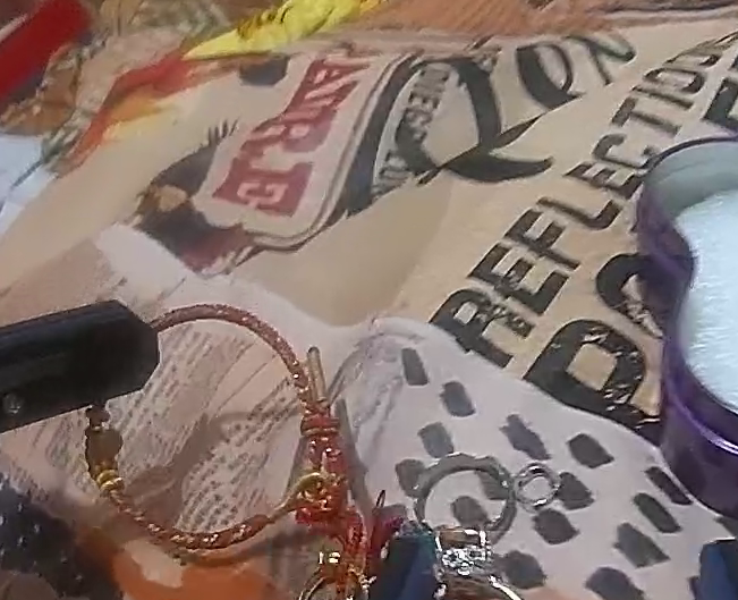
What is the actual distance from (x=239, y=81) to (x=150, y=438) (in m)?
0.21

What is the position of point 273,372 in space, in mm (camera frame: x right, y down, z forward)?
(-27, 20, 198)

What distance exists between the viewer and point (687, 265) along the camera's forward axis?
0.483 ft

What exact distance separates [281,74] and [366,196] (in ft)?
0.34

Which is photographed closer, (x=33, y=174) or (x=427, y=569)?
(x=427, y=569)

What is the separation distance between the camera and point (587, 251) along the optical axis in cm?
19.5

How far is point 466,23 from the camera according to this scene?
517mm

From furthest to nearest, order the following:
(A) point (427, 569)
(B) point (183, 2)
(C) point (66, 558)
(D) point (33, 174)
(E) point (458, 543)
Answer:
(B) point (183, 2) > (D) point (33, 174) > (C) point (66, 558) > (E) point (458, 543) > (A) point (427, 569)

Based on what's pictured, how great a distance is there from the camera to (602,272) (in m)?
0.19

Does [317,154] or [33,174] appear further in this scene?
[33,174]

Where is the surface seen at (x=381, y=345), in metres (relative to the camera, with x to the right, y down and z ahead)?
(0.003, 0.012, 0.182)

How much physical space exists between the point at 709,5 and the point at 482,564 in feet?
1.44

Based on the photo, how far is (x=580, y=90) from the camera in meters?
0.30

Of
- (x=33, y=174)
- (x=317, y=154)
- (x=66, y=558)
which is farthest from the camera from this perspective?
(x=33, y=174)

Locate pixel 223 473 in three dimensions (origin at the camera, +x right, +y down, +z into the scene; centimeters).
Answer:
(-3.8, 4.2, 17.1)

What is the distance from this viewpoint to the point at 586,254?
0.19 meters

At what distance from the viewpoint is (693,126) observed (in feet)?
0.74

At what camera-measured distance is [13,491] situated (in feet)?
0.69

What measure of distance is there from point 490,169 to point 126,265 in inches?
5.49

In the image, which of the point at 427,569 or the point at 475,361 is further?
the point at 475,361

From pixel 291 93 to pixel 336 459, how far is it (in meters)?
0.22

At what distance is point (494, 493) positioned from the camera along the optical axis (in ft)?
0.49
